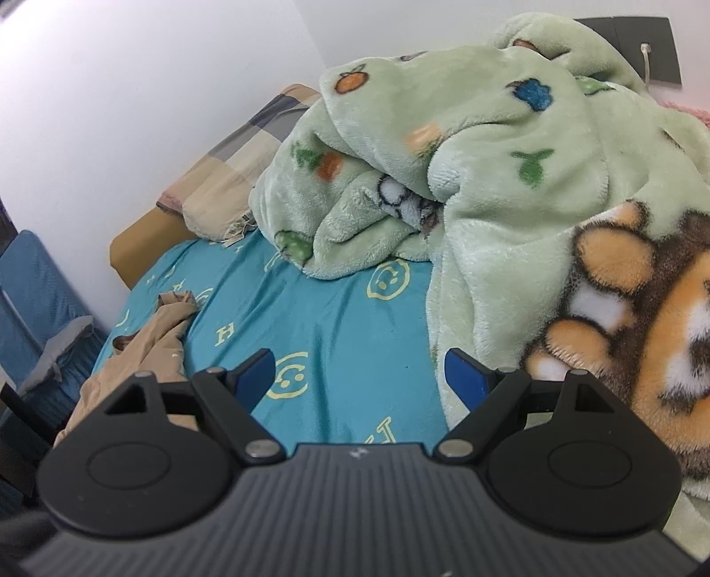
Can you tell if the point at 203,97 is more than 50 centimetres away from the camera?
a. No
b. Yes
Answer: b
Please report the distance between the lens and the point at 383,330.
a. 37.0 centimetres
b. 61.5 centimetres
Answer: a
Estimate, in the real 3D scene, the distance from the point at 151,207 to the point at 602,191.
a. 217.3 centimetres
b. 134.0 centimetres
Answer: b
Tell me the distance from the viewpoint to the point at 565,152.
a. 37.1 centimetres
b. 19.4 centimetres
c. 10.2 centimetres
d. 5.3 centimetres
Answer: b
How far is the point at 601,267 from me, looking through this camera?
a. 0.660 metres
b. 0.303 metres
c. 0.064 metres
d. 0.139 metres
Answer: d
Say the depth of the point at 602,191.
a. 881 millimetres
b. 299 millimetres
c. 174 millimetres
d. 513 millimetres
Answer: c
